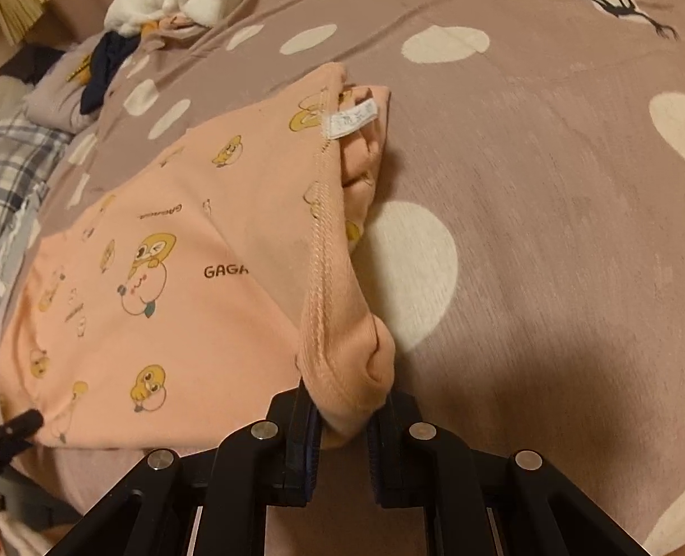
extra depth of pixel 93,287 over pixel 360,527 ... 4 inches
the white label at 351,120 z-depth ... 5 inches
pixel 175,388 depth from viewpoint ... 5 inches
